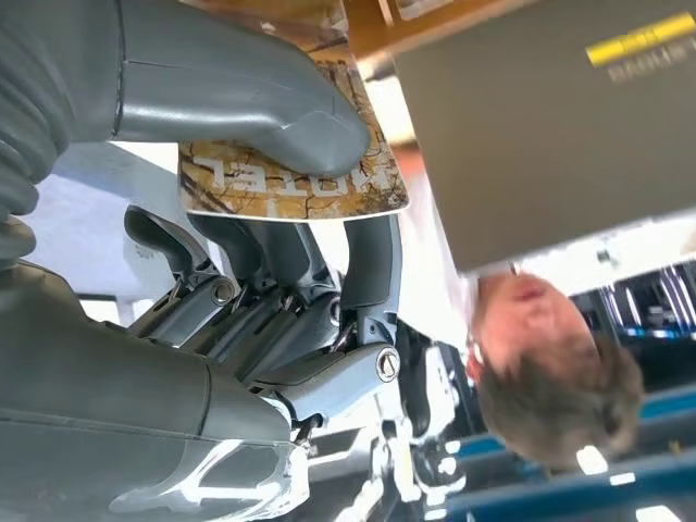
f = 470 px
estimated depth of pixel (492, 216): 33 cm.
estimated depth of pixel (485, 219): 33 cm.
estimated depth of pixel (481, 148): 35 cm.
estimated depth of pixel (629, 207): 30 cm.
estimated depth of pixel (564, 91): 34 cm.
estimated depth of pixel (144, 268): 148 cm.
